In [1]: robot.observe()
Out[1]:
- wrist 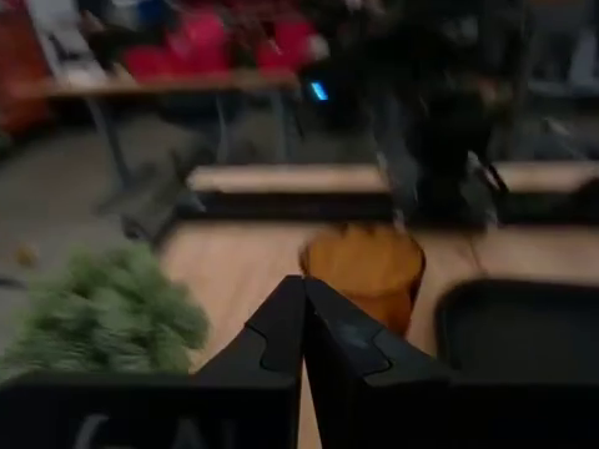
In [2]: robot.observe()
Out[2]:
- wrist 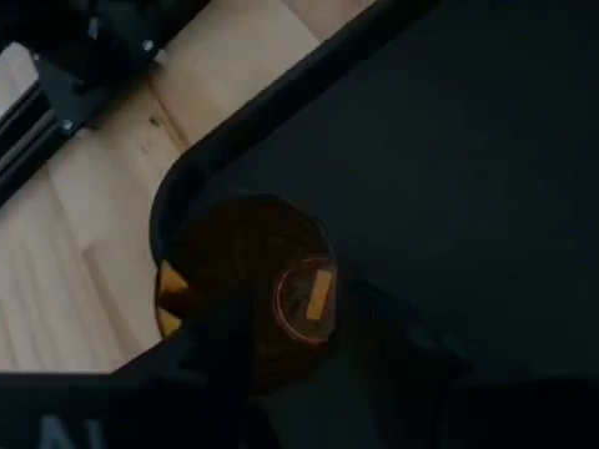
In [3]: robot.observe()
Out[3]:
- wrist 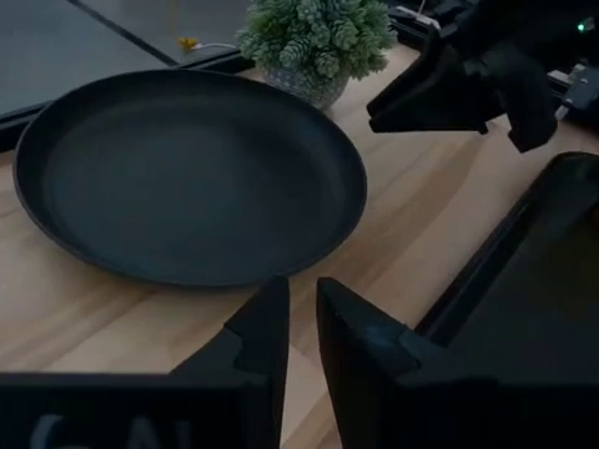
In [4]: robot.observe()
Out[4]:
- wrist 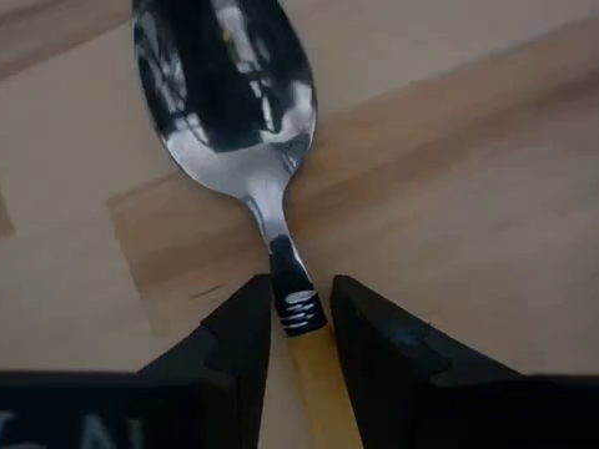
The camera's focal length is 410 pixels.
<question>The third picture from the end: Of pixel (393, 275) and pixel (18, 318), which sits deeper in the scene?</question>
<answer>pixel (18, 318)</answer>
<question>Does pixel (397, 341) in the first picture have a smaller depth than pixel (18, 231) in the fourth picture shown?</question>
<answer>yes</answer>
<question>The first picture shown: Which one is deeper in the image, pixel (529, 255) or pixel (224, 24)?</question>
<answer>pixel (224, 24)</answer>
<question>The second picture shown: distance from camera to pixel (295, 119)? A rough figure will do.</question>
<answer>30 cm</answer>
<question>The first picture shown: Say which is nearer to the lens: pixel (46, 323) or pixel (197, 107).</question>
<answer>pixel (46, 323)</answer>
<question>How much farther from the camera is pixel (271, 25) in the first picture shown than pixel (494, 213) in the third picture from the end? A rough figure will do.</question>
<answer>159 cm</answer>
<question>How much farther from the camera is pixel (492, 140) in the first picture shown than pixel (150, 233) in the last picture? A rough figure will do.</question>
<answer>38 cm</answer>
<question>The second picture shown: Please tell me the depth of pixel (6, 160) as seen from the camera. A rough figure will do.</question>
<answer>38 cm</answer>
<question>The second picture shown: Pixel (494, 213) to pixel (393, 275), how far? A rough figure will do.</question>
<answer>7 cm</answer>
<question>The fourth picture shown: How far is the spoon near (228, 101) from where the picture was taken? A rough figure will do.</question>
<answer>10 cm</answer>
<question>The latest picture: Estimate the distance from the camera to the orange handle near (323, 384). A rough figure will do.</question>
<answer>11 cm</answer>
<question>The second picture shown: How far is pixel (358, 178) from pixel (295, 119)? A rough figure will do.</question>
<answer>7 cm</answer>
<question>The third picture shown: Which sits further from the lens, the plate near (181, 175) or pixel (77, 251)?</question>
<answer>the plate near (181, 175)</answer>
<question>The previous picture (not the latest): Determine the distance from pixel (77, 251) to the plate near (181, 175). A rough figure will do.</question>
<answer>10 cm</answer>
